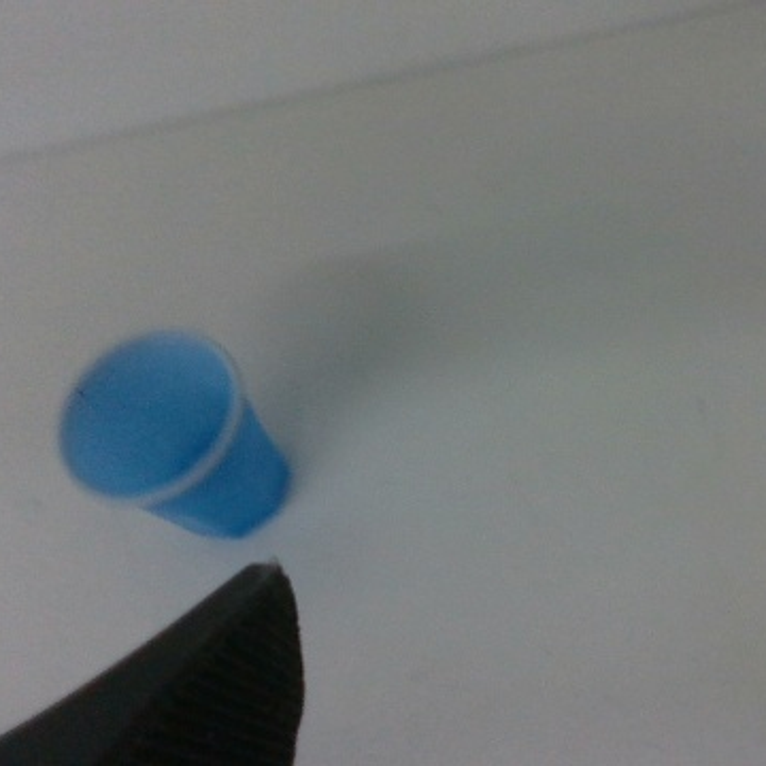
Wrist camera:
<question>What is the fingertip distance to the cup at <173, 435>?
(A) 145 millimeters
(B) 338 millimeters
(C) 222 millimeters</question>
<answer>(B) 338 millimeters</answer>
